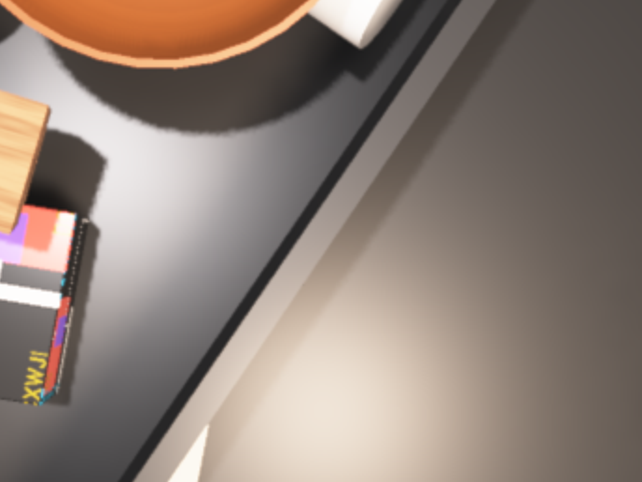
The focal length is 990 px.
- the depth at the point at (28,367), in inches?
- 16.8 inches
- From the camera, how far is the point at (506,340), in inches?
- 19.8 inches
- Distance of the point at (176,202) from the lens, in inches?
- 18.9 inches
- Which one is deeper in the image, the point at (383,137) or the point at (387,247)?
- The point at (387,247)
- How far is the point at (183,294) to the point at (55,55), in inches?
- 5.2 inches
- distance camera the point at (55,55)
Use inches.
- 18.8 inches
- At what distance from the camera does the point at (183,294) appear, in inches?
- 18.9 inches
